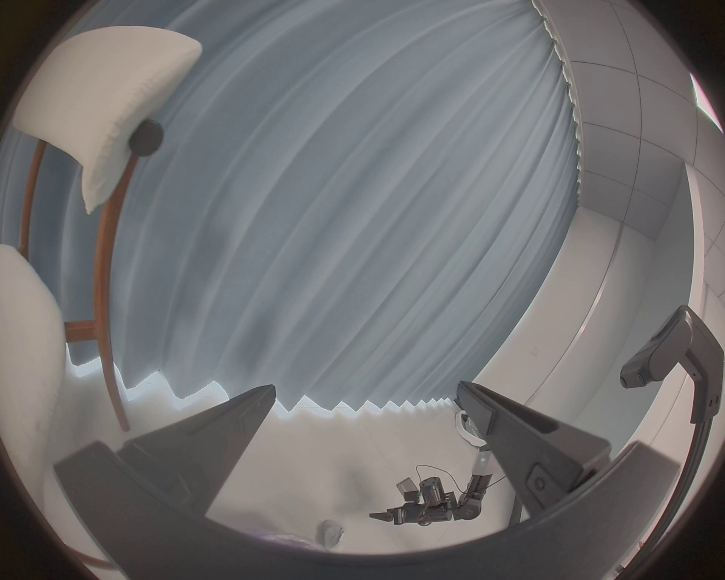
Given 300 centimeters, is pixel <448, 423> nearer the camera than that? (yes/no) yes
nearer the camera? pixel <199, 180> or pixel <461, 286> pixel <199, 180>
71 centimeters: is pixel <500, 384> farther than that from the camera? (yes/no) yes
